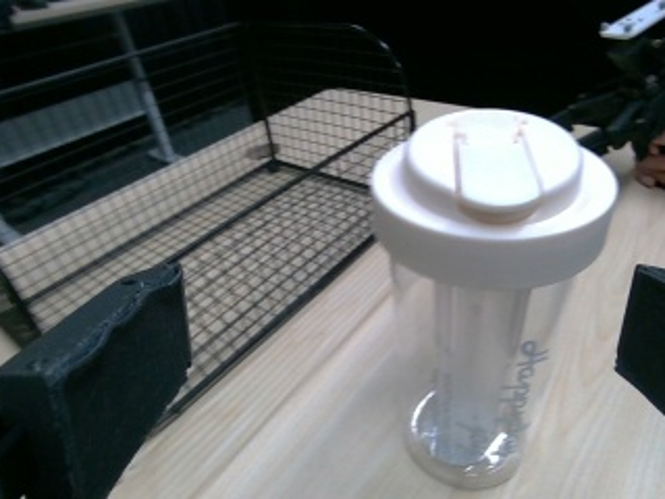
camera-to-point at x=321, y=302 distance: 0.36 m
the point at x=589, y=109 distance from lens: 0.43 m
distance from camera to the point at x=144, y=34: 2.00 m
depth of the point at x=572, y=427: 0.25 m
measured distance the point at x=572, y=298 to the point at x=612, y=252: 0.07 m
